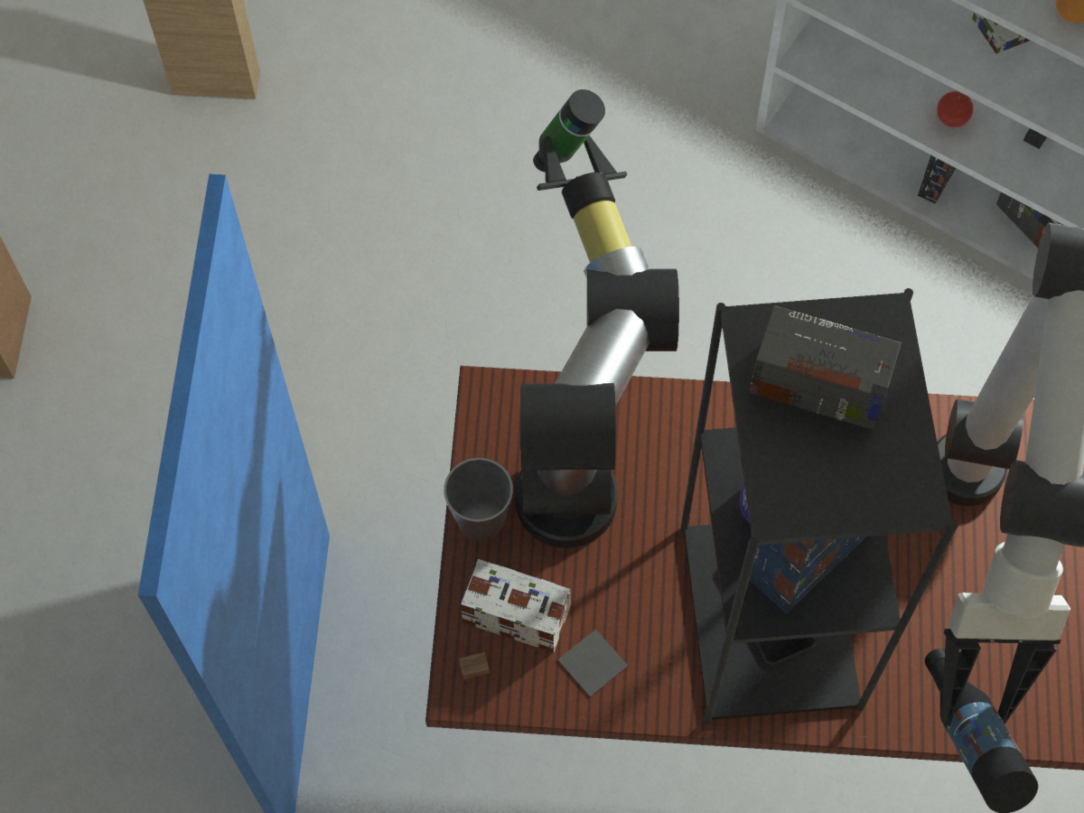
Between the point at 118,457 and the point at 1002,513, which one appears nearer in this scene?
the point at 1002,513

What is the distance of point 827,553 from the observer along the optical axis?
2090 mm

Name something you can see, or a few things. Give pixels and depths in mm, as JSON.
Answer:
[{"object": "tile", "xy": [593, 663], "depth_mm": 2480}, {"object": "box", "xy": [824, 367], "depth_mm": 1876}]

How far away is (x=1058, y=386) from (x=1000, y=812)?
1.554 ft

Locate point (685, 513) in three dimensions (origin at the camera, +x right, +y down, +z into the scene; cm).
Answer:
(18.7, 14.0, 249.8)

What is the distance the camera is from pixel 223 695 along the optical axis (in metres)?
2.457

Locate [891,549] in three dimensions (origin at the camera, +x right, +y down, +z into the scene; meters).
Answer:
(0.466, 0.191, 2.548)

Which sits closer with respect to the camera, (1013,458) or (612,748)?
(1013,458)

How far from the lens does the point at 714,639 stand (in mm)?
2483

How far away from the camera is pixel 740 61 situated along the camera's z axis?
3.758 meters

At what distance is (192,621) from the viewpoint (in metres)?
2.242

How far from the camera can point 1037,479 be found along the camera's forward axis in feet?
6.497

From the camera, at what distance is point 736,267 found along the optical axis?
11.677ft

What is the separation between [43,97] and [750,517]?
229.7 cm

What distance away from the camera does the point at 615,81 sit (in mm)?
3739

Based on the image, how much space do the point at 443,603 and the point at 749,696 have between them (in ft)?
1.366

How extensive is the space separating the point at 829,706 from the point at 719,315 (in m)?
0.678

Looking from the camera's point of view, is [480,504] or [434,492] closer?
[480,504]
